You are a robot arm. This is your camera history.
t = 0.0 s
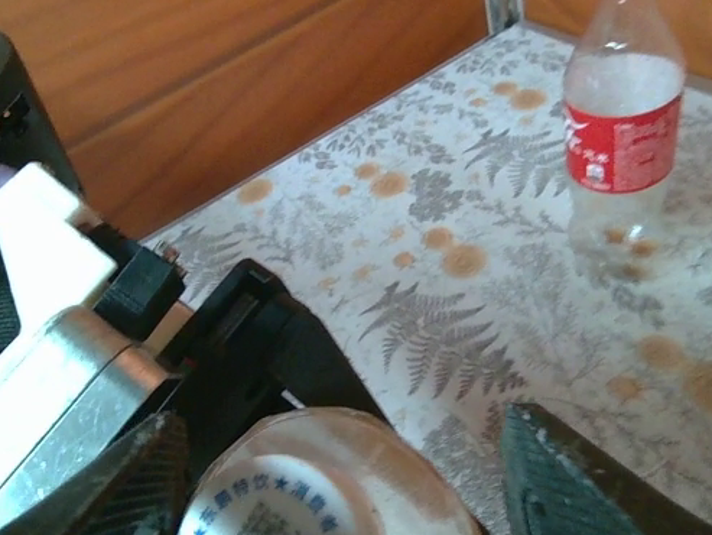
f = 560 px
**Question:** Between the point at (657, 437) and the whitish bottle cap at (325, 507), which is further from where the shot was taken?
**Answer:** the point at (657, 437)

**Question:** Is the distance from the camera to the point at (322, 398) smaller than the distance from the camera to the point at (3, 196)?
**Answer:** no

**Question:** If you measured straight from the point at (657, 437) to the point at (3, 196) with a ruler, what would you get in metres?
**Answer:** 0.400 metres

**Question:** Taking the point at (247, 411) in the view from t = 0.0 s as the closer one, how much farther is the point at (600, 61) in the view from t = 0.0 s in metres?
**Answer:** 0.180 metres

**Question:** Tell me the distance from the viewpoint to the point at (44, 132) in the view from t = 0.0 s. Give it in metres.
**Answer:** 0.163 metres

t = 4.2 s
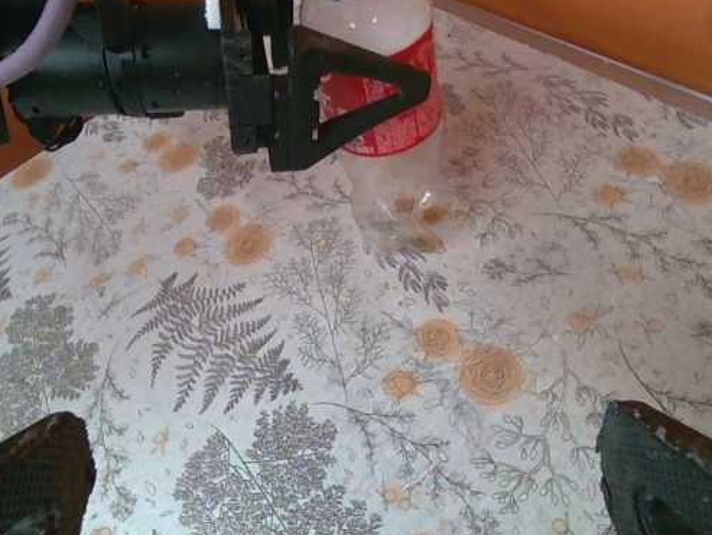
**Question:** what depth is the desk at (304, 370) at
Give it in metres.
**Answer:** 0.377 metres

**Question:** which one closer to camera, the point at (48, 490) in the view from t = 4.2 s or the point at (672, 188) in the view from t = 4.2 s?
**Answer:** the point at (48, 490) in the view from t = 4.2 s

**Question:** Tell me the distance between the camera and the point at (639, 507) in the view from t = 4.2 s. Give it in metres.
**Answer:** 0.087 metres

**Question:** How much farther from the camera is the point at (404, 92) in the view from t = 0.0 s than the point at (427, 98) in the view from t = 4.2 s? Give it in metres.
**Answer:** 0.453 metres

